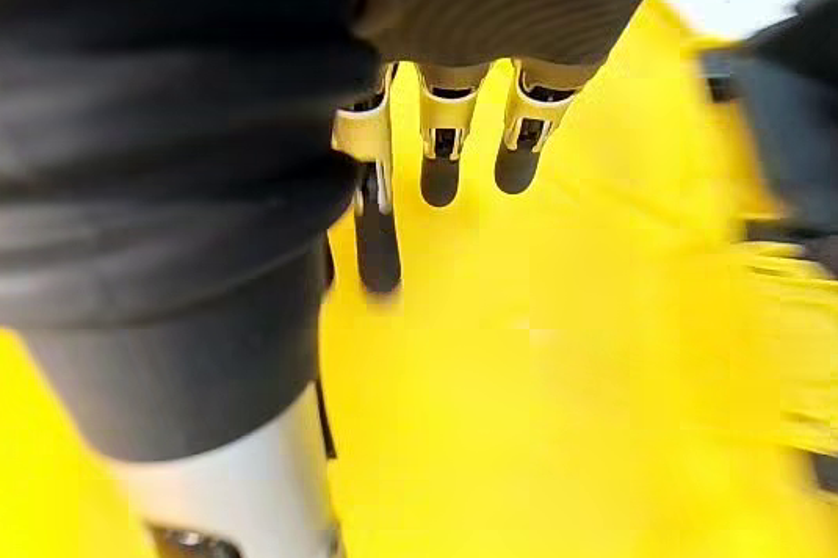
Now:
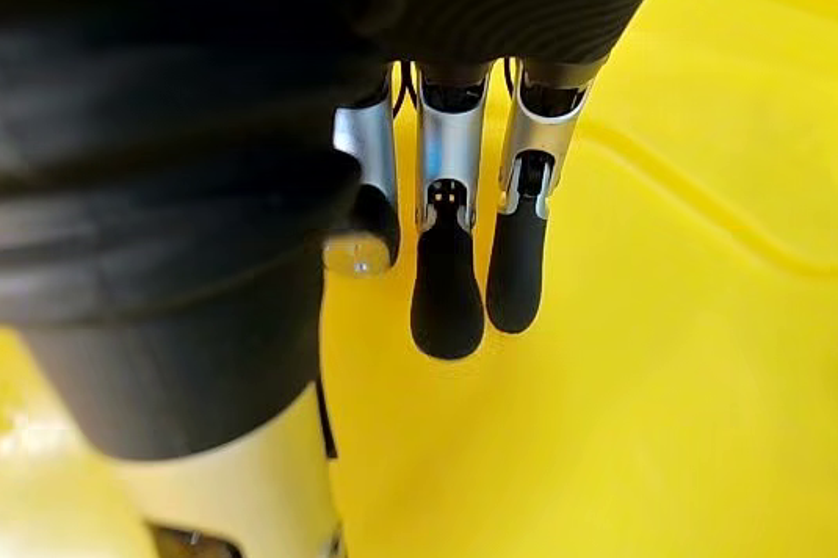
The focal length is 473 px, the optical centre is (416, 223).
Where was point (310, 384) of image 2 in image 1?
on the gripper
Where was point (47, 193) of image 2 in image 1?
on the gripper
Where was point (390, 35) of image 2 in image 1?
on the gripper
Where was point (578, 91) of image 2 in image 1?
on the gripper
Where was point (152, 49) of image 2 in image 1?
on the gripper
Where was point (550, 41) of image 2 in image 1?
on the gripper
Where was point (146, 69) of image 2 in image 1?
on the gripper
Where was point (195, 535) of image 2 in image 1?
on the gripper
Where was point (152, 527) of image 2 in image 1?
on the gripper
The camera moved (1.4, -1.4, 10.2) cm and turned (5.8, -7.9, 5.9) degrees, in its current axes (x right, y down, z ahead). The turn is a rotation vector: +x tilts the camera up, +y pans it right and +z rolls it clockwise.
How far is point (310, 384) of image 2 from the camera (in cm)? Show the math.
In image 1: it moves with the camera, so can't triangulate
Estimated depth ≈ 7.0 cm
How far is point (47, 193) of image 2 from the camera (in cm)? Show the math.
In image 1: it moves with the camera, so can't triangulate
Estimated depth ≈ 4.7 cm
